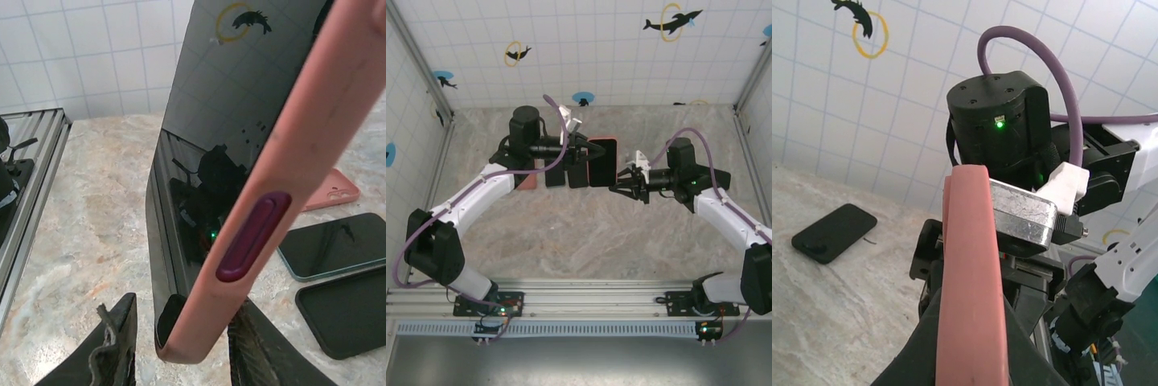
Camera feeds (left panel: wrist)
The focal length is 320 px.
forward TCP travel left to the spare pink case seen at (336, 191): 0.337 m
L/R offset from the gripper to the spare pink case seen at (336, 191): 0.221 m to the right
